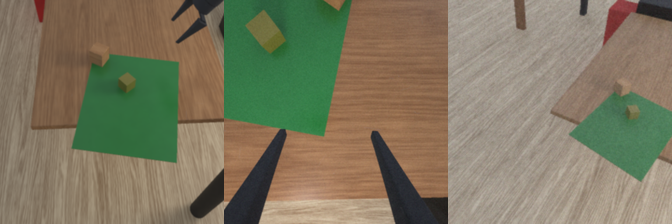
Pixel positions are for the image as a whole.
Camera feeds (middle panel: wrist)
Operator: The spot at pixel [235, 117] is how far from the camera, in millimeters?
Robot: 295 mm
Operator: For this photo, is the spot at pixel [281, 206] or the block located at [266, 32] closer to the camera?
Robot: the block located at [266, 32]
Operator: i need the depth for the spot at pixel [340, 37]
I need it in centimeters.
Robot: 30.7 cm
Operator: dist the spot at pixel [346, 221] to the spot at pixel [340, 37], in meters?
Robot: 1.391 m
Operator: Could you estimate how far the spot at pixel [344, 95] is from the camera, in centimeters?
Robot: 32.3 cm
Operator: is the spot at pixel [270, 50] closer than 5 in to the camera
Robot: no
